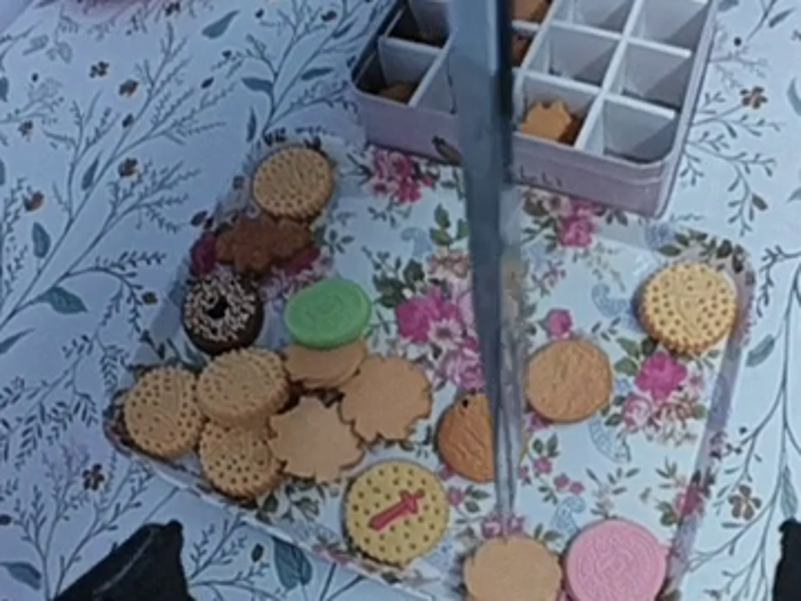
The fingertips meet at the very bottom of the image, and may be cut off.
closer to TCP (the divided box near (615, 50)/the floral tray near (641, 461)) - the floral tray
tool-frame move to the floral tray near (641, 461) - right by 7.5 cm, down by 16.9 cm and forward by 18.3 cm
